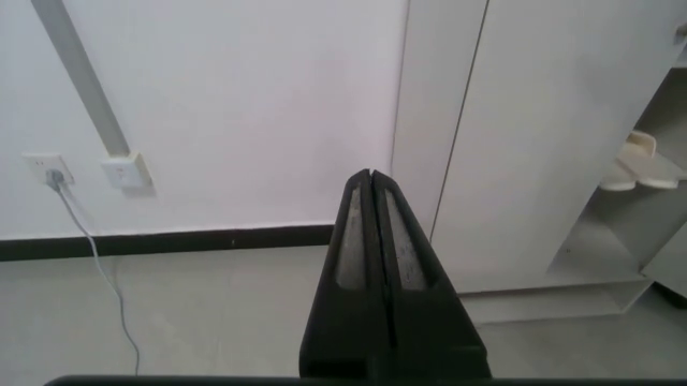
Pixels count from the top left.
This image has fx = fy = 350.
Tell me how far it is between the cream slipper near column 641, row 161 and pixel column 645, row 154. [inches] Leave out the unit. 1.6
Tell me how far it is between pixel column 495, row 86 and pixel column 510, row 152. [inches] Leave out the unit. 4.7
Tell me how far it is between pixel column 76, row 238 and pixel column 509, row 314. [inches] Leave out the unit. 44.7
